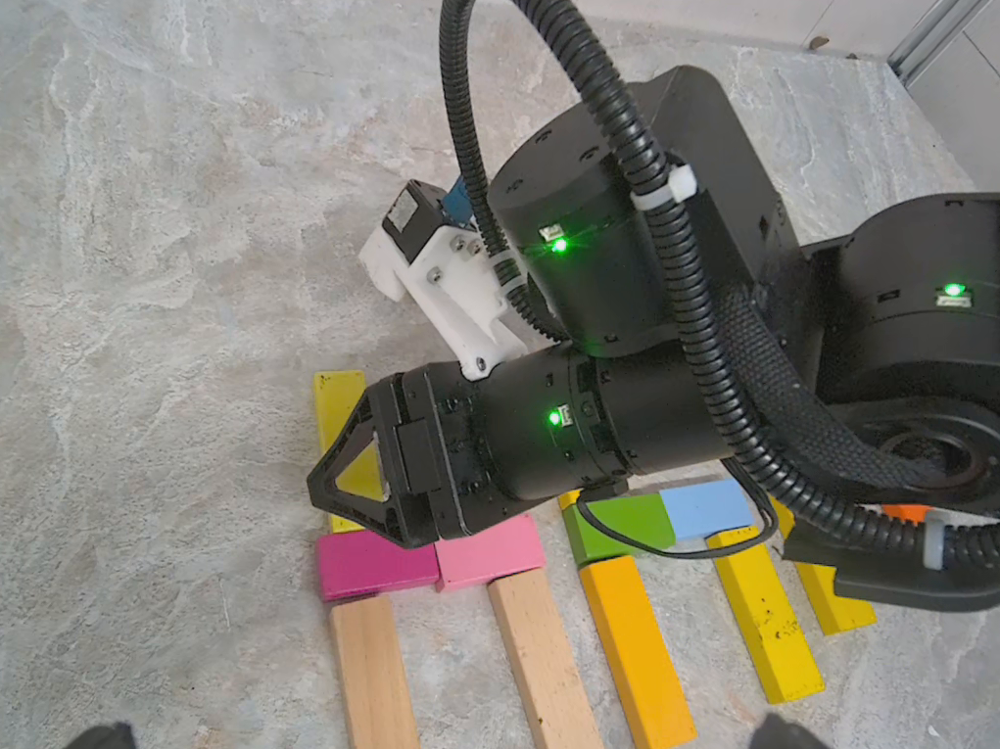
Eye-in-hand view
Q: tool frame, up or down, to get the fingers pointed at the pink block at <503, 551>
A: Down.
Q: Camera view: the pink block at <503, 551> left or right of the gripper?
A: Right.
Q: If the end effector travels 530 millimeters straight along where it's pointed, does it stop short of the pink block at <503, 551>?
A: Nope.
